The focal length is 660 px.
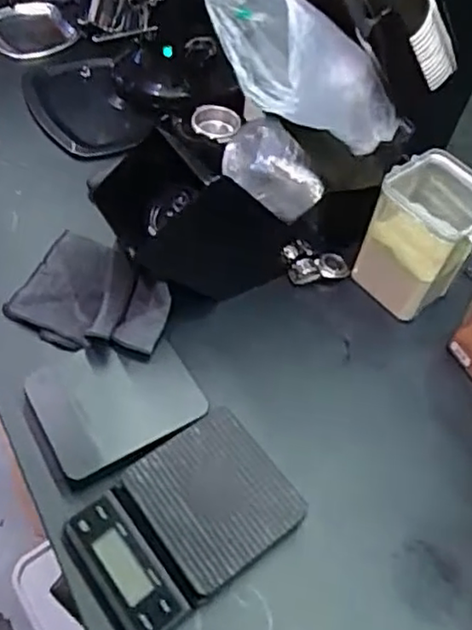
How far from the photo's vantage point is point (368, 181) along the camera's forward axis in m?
0.83

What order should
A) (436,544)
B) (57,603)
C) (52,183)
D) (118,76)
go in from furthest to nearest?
(57,603) > (118,76) > (52,183) > (436,544)

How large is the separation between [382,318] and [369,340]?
0.04m

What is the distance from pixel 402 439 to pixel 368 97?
1.179 feet

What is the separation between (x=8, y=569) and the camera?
1440mm

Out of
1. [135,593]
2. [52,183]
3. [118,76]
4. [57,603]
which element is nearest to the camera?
[135,593]

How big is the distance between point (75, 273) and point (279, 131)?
28.4 centimetres

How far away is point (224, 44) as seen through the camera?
56.6 cm

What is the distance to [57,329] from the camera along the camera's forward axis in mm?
728

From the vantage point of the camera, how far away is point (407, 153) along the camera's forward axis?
78.1cm

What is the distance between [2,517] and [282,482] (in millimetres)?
1054

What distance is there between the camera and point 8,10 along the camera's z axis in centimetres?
104.3

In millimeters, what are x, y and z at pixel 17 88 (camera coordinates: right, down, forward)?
(-341, -354, 980)

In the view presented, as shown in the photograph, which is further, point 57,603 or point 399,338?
point 57,603

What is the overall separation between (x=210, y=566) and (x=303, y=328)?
31.5 centimetres

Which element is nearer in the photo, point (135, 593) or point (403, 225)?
point (135, 593)

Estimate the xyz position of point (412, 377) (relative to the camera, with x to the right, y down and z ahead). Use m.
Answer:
(0.201, 0.069, 0.773)

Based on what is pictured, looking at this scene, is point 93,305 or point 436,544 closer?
point 436,544

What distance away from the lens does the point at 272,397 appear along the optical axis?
760 mm

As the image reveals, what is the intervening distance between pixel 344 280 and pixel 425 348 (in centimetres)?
12.8

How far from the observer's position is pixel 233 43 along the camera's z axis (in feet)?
1.89

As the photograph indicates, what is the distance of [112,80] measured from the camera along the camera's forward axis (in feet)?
3.22

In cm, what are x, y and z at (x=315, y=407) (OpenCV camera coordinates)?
(8.8, 10.1, 74.8)
